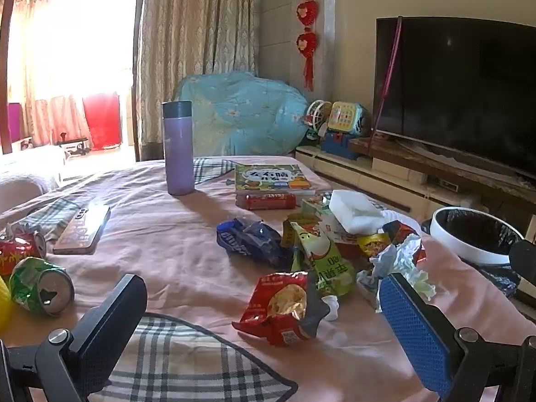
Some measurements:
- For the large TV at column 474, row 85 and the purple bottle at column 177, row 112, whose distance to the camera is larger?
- the large TV
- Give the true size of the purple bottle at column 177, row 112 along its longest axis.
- 19.3 cm
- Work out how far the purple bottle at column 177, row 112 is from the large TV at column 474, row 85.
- 127.2 cm
